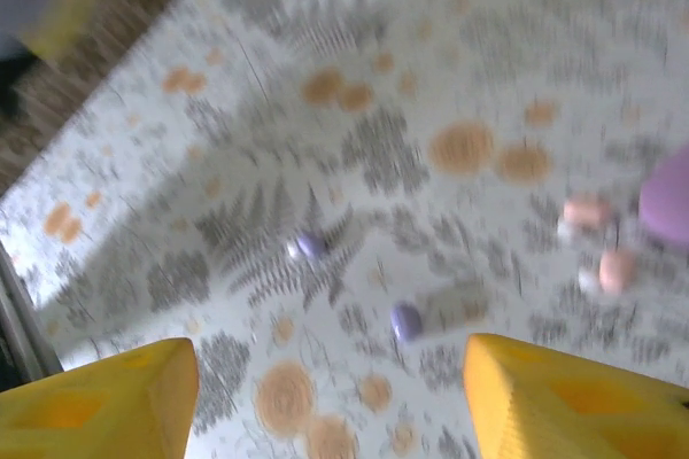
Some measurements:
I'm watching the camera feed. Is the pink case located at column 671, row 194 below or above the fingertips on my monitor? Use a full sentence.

The pink case located at column 671, row 194 appears above the fingertips in the frame.

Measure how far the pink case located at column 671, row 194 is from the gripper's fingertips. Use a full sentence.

The pink case located at column 671, row 194 is located 199 mm from the end effector's fingertips.

